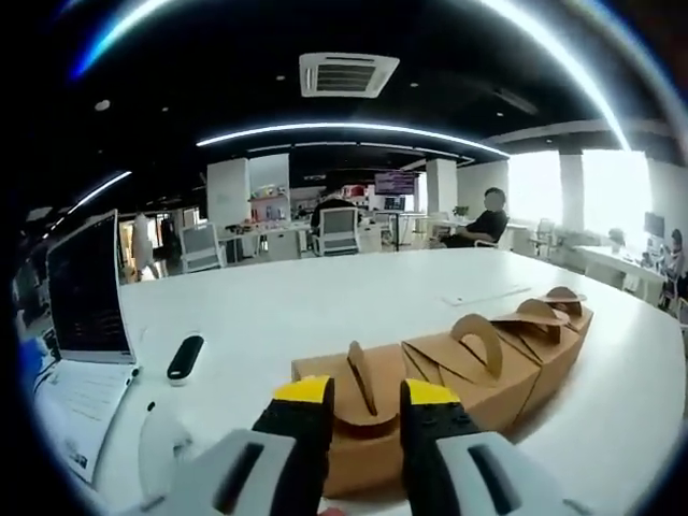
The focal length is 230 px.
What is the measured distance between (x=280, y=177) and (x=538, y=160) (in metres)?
5.327

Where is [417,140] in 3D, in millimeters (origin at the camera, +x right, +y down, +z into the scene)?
(1297, -3044, 4334)

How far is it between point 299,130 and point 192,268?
324.1 cm

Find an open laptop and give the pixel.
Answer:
(86, 289)

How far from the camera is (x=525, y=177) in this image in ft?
12.272

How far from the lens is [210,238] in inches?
82.71

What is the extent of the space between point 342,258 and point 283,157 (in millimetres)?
3638

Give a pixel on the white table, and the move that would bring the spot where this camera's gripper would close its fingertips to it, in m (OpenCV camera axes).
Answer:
(323, 296), offset (-0.086, -0.001, 0.416)

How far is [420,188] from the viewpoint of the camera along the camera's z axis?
5.725 meters

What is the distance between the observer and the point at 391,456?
0.106 m

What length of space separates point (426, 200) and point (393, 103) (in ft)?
10.876

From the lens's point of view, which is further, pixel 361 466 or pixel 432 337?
pixel 432 337

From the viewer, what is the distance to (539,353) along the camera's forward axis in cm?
15.0

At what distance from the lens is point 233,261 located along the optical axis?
149.76 inches

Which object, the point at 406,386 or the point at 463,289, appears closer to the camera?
the point at 406,386

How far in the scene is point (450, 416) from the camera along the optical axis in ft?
0.228

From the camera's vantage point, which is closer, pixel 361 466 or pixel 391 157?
pixel 361 466

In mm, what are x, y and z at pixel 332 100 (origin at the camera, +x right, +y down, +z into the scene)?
(-393, -2529, 2542)

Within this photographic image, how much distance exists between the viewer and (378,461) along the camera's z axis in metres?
0.104
